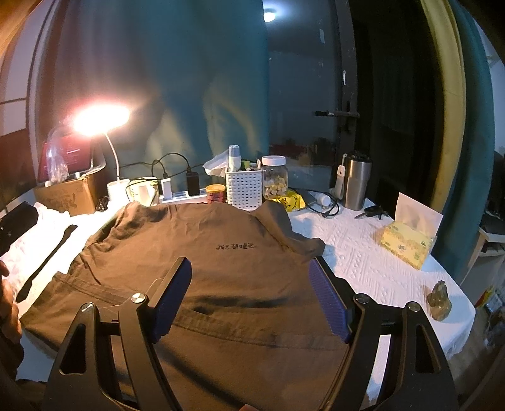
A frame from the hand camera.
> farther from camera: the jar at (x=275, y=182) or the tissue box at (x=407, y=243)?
the jar
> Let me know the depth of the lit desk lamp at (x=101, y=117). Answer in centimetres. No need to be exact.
roughly 38 cm
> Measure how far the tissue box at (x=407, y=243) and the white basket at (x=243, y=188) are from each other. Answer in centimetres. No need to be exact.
roughly 42 cm
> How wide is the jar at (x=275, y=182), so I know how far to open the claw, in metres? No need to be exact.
roughly 0.07 m
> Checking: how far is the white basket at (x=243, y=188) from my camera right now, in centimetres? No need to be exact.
roughly 52 cm
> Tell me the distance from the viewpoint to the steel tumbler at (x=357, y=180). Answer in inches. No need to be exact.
roughly 19 in
